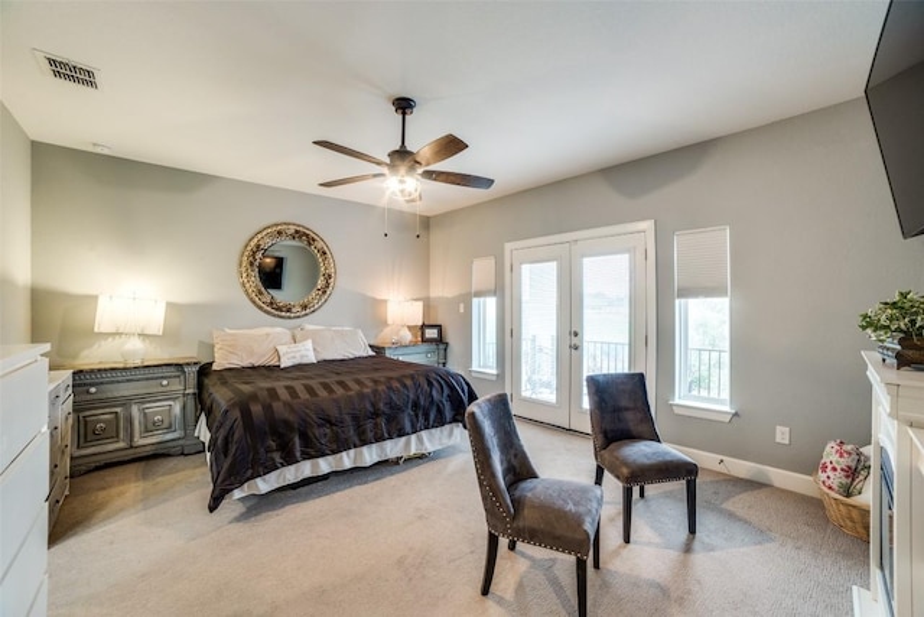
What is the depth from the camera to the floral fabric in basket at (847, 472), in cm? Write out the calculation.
Edge pixels: (853, 445), (834, 494)
Physical size across the line of sight ~ 31.0 cm
Size in pixels = sqrt((853 - 834)**2 + (494 - 445)**2) = 53 px
Focal length ~ 390 px
Depth = focal length * physical size / size in pixels = 390 * 31.0 / 53 = 228.1 cm
